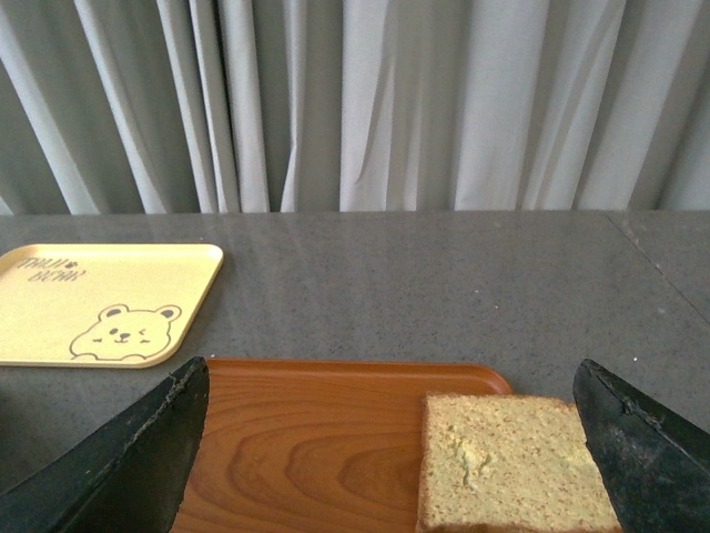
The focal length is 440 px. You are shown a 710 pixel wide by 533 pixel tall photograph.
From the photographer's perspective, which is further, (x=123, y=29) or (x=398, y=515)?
(x=123, y=29)

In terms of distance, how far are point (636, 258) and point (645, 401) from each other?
0.59 m

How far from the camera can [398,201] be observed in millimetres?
704

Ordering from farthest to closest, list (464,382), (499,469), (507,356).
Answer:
(507,356) → (464,382) → (499,469)

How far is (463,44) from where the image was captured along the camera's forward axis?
1.945ft

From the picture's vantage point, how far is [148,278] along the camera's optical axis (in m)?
0.56

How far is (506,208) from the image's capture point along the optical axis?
0.69m

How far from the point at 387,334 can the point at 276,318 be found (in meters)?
0.12

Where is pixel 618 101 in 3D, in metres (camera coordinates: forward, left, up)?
(0.607, -0.366, 0.236)

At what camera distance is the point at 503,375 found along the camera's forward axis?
41.5cm

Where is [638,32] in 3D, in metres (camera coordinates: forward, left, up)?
(0.559, -0.362, 0.305)

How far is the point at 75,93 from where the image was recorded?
650mm

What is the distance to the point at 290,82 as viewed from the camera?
613mm

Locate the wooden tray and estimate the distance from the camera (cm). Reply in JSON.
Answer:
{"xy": [301, 444], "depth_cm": 35.3}

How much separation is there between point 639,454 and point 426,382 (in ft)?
1.10

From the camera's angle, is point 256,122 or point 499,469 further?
point 256,122

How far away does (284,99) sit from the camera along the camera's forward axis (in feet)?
2.09

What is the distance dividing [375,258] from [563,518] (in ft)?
1.22
